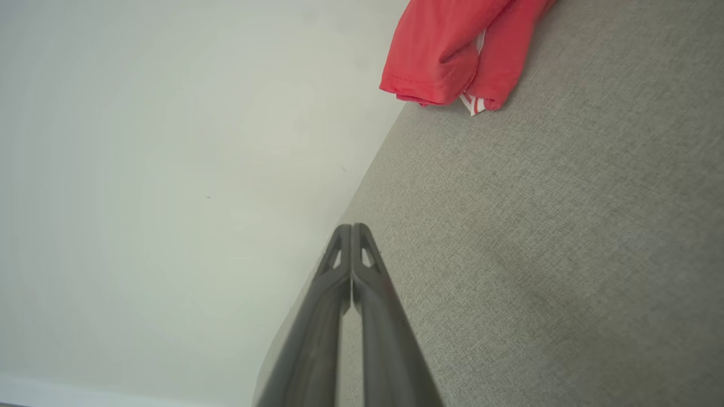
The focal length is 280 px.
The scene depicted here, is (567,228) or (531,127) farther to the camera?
(531,127)

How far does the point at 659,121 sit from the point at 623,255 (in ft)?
0.22

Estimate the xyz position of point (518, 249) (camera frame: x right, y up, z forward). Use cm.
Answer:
(9.4, -1.6, 16.7)

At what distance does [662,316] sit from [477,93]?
19.2 centimetres

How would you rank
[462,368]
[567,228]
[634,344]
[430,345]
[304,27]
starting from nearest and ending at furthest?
[634,344] → [567,228] → [462,368] → [430,345] → [304,27]

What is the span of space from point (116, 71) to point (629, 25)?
0.62 meters

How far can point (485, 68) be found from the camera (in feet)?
0.71

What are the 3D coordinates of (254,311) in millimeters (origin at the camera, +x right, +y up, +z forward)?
(-287, -233, 737)

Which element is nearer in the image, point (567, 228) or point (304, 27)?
point (567, 228)

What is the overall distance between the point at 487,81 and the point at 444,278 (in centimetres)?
15.9

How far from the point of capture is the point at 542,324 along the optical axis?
0.14m

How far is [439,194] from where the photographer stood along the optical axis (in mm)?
258

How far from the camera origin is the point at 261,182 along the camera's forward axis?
0.58 metres

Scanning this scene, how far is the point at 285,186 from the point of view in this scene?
1.976 ft

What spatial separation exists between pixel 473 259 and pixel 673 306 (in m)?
0.10

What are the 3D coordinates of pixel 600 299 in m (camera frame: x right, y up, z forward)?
(0.108, -0.035, 0.122)

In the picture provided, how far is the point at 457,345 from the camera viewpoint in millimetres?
181

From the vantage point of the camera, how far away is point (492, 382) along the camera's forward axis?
6.01 inches

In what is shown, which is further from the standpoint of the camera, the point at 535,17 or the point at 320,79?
the point at 320,79

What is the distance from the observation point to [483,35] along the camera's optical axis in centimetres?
21.0

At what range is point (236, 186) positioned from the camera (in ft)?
1.88

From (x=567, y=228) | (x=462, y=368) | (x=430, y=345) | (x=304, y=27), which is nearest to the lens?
(x=567, y=228)

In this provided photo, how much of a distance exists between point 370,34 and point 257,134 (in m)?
0.28
